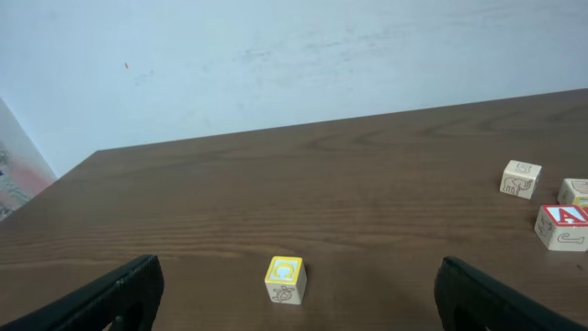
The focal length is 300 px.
**How far into the scene is the block seen at [287, 274], counting from the camera?
a) 579 millimetres
b) 266 millimetres**
b)

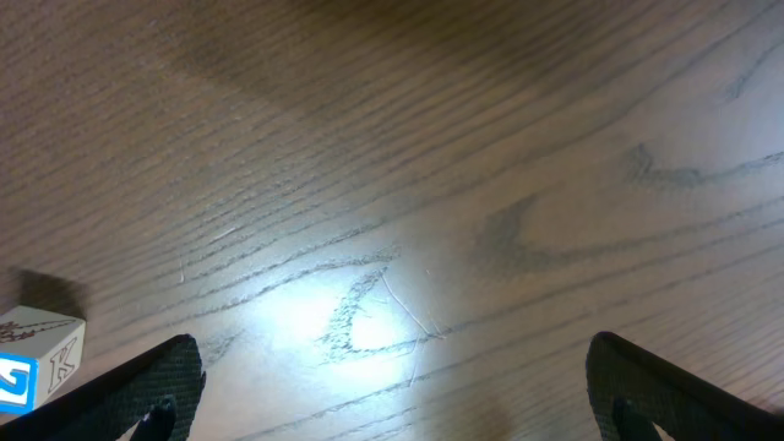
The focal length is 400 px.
**How far into the scene is the block seen at [42, 335], counting from the camera?
a) 90 millimetres
b) 170 millimetres**
b)

